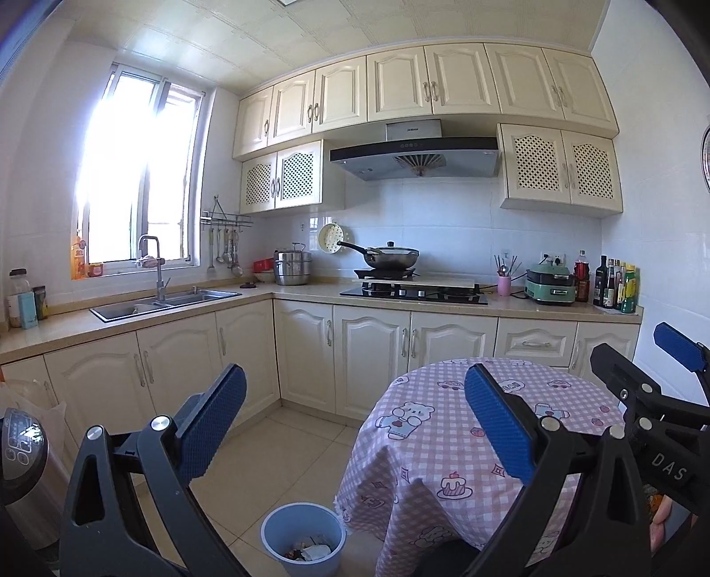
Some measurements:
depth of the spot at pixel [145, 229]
131.8 cm
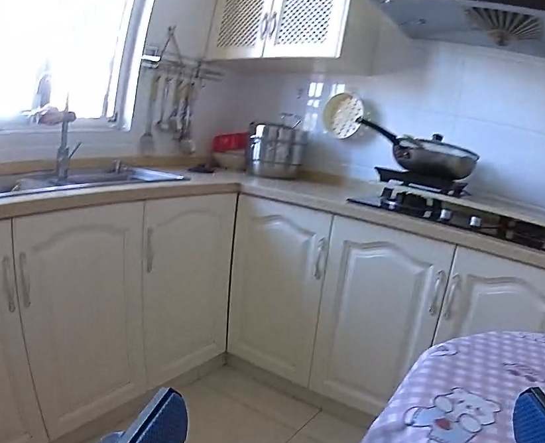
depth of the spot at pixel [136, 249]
119.5 cm
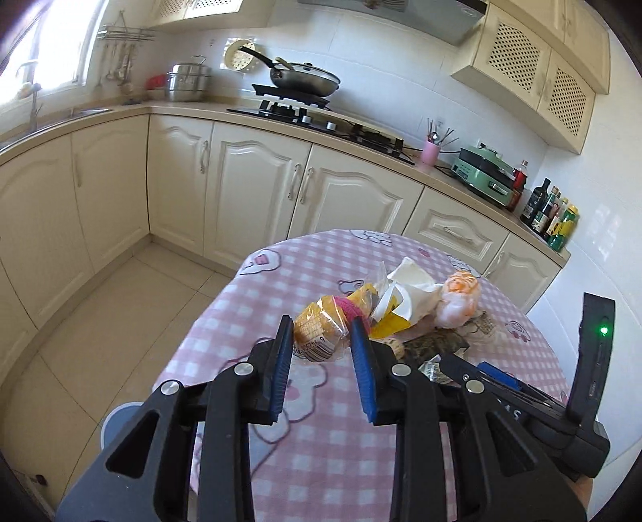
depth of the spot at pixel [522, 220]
91.9 cm
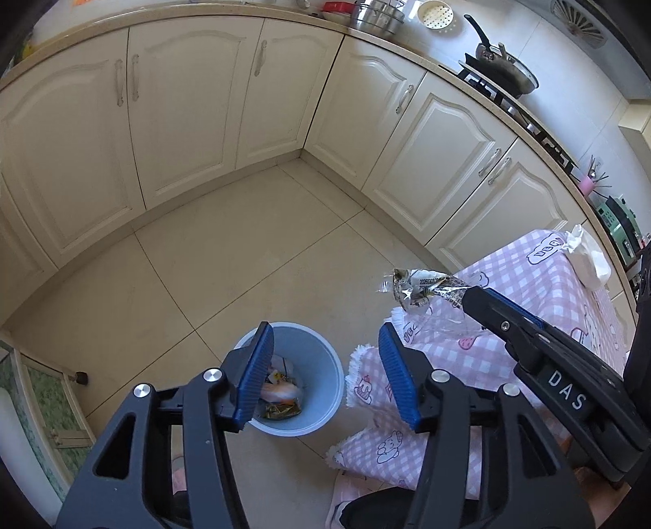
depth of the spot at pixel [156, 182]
70.2 cm
